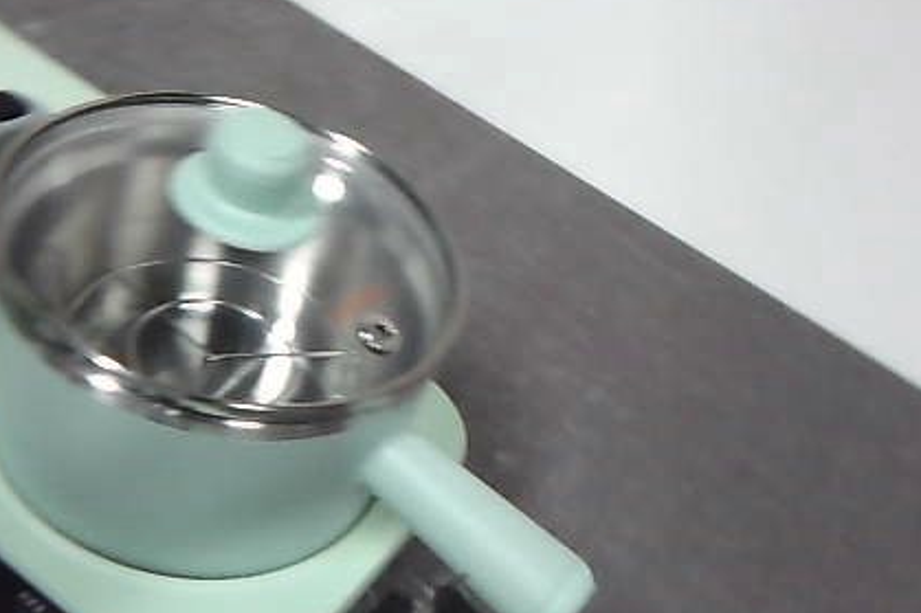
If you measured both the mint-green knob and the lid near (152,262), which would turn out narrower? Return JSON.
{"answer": "mint-green knob"}
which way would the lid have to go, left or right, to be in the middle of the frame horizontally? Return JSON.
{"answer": "right"}
